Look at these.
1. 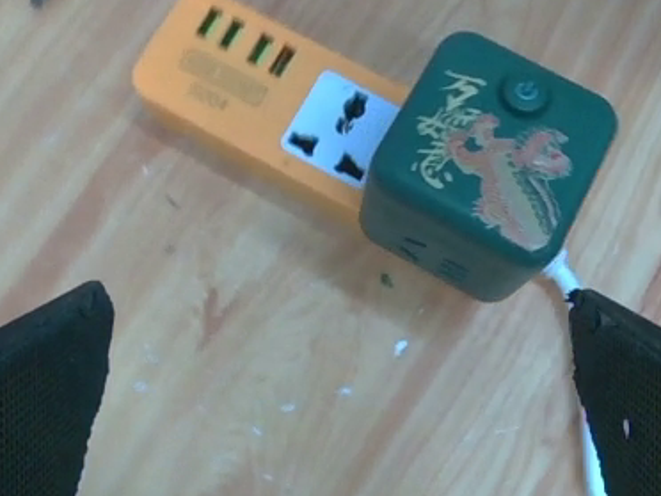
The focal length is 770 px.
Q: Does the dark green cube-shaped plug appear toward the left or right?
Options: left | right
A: right
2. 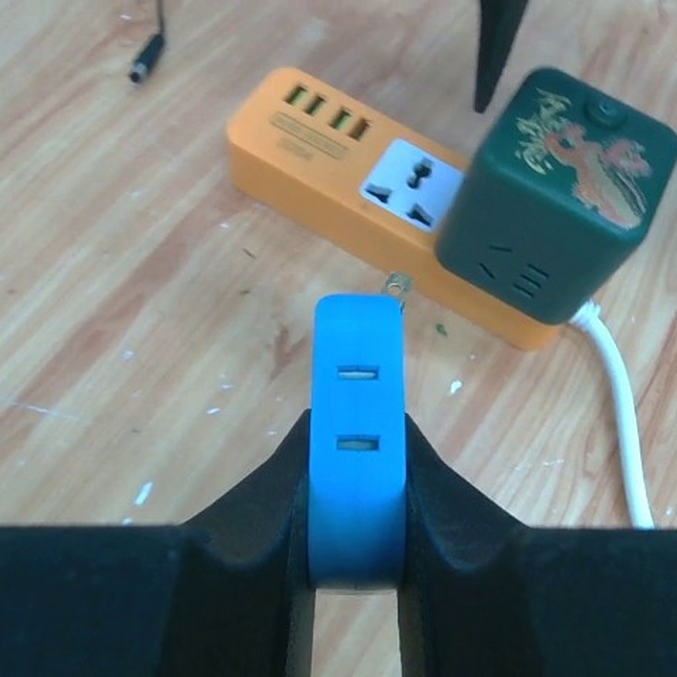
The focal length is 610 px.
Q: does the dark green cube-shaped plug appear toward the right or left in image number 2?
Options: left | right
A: right
